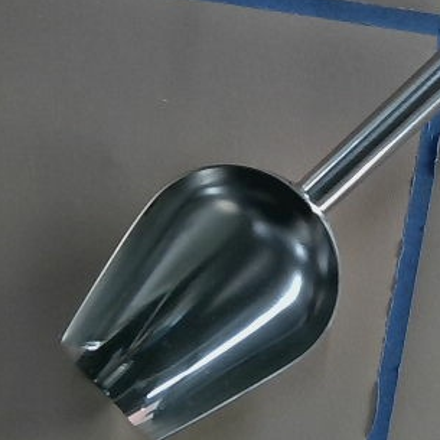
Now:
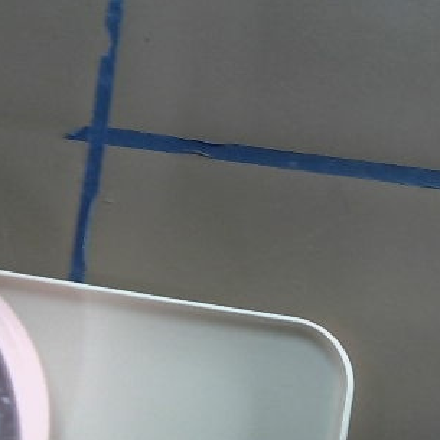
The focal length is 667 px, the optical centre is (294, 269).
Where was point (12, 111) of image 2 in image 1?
out of view
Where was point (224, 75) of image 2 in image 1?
out of view
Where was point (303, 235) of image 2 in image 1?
out of view
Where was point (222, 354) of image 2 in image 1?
out of view
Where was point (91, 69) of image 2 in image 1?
out of view
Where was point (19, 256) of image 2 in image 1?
out of view
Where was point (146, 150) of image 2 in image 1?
out of view
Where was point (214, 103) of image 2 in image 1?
out of view
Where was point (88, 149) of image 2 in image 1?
out of view
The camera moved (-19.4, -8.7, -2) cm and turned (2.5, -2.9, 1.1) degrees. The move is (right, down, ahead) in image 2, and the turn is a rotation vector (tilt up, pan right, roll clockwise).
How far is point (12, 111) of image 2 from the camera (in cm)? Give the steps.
Same point in image 1: out of view, so can't triangulate
Estimated depth ≈ 39.0 cm
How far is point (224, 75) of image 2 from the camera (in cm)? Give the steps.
Same point in image 1: out of view, so can't triangulate
Estimated depth ≈ 37.9 cm
